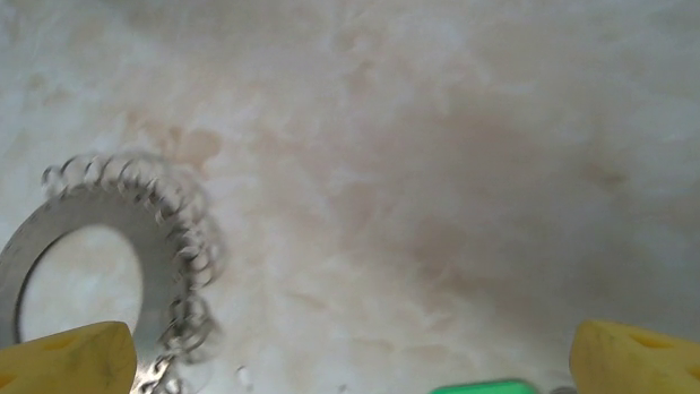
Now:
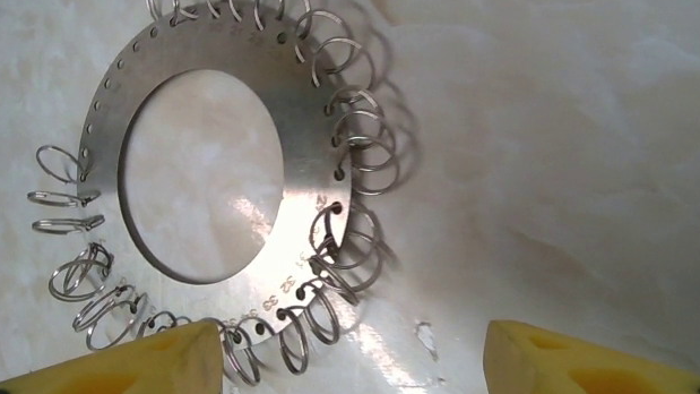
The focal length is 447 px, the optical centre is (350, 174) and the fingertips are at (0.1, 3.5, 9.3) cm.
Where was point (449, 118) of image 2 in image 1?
[243, 230]
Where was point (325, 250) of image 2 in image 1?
[171, 332]
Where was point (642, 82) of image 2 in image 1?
[336, 192]
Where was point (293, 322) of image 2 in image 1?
[151, 393]
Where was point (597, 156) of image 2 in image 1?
[321, 236]
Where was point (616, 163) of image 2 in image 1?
[331, 238]
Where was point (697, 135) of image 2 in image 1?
[365, 215]
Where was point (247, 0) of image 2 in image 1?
[114, 177]
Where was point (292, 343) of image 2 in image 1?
out of view
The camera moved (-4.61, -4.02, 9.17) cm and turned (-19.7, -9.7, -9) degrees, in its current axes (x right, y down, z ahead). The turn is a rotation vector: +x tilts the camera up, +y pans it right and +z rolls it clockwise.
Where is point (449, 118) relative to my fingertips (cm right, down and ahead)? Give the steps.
Same point in image 1: (243, 230)
Lens distortion: small
Without the rotation = (243, 230) rotated by (19.7, 9.7, 9) degrees = (324, 64)
Disparity in x = 324 - 449 = -125 px
Pixels from centre = 324 - 350 = -26 px
Depth = (focal length · move right - pixels from centre · move ahead) / disparity = (447 · (-4.61) - (-26) · 9.17) / (-125) = (-2060.67 - (-238.42)) / (-125) = -1822.25 / (-125) = 14.6 cm
Right of the camera = (x - centre x) · depth / focal length = (449 - 350) · 14.6 / 447 = 3.2 cm
Down from the camera = (y - centre y) · depth / focal length = (118 - 174) · 14.6 / 447 = -1.8 cm
From the fingertips = (right, down, depth) - fingertips = (3.2, -1.8, 14.6) - (0.1, 3.5, 9.3) = (3.1, -5.3, 5.3) cm
Would the fingertips close on that exact spot? no
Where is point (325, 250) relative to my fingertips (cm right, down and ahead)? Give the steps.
Same point in image 1: (171, 332)
Lens distortion: small
Without the rotation = (171, 332) rotated by (19.7, 9.7, 9) degrees = (252, 148)
Disparity in y = 148 - 250 = -102 px
Pixels from centre = 148 - 174 = -26 px
Depth = (focal length · move down - pixels from centre · move ahead) / disparity = (447 · (-4.02) - (-26) · 9.17) / (-102) = (-1796.94 - (-238.42)) / (-102) = -1558.52 / (-102) = 15.3 cm
Right of the camera = (x - centre x) · depth / focal length = (325 - 350) · 15.3 / 447 = -0.9 cm
Down from the camera = (y - centre y) · depth / focal length = (250 - 174) · 15.3 / 447 = 2.6 cm
From the fingertips = (right, down, depth) - fingertips = (-0.9, 2.6, 15.3) - (0.1, 3.5, 9.3) = (-1.0, -0.9, 6.0) cm
Would the fingertips close on that exact spot? no
